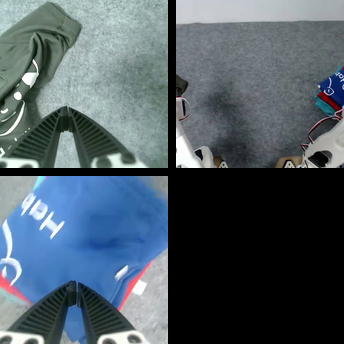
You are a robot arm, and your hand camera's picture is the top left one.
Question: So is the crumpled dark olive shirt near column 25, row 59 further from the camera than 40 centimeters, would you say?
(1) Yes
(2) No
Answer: 2

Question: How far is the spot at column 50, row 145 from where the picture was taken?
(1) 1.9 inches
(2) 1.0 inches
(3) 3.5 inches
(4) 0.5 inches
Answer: 3

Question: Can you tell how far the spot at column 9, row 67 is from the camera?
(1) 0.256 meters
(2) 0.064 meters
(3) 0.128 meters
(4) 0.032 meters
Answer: 1

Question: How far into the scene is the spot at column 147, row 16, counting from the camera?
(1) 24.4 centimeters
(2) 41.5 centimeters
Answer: 1

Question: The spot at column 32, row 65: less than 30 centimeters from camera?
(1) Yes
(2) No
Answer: 1

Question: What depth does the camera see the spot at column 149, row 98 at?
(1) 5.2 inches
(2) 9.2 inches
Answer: 2

